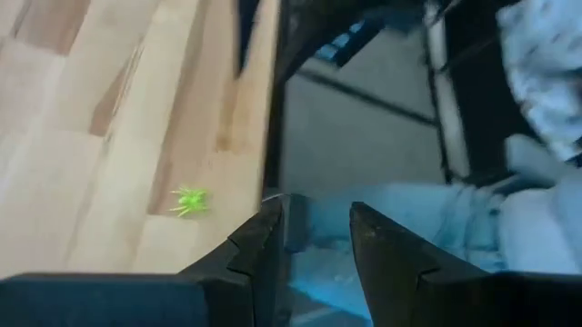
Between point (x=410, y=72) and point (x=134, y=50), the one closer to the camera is point (x=134, y=50).
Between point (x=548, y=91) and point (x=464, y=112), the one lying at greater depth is point (x=464, y=112).
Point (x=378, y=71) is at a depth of 2.08 metres.
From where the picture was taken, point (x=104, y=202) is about 0.23 metres away.
